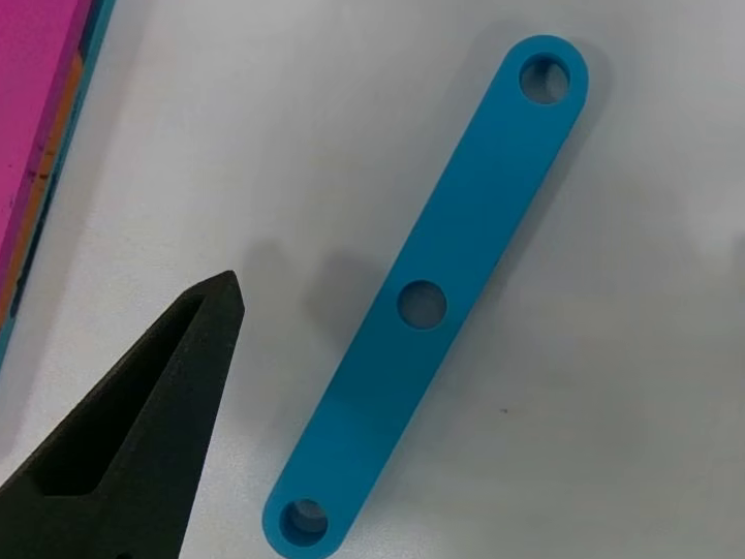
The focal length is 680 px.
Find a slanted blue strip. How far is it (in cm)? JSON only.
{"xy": [503, 157], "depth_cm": 13.4}
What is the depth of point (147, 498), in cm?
8.6
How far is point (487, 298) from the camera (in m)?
0.14
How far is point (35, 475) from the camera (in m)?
0.08
